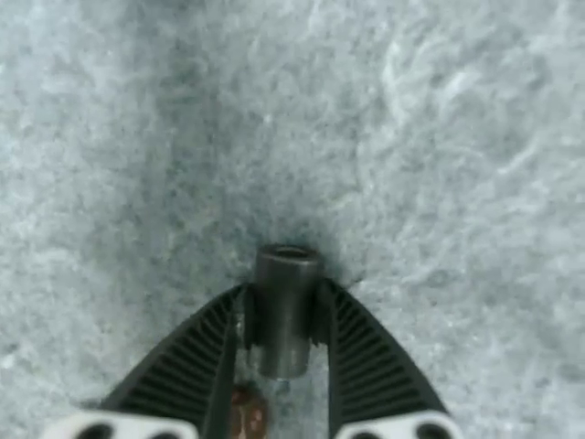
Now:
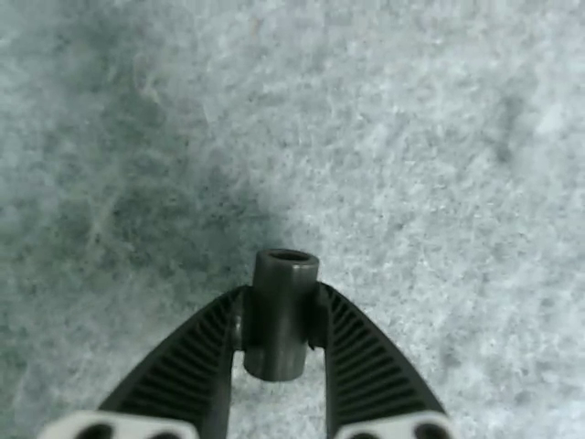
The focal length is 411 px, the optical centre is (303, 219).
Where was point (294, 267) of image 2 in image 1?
moved
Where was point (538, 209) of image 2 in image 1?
out of view
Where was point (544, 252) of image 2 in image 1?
out of view
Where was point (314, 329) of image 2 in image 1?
on the gripper
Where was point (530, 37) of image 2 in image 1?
out of view
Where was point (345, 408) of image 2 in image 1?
on the gripper
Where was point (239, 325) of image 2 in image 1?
on the gripper
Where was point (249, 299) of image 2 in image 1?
on the gripper
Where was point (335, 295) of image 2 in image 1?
on the gripper
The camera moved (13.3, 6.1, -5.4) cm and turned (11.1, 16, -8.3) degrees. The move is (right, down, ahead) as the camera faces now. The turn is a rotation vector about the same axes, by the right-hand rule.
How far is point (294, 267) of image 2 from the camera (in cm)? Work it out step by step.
Match in image 1: it moved, so can't triangulate
Depth by eye: about 11.5 cm
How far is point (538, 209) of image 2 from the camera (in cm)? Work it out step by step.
Match in image 1: out of view, so can't triangulate
Depth by eye: about 15.2 cm
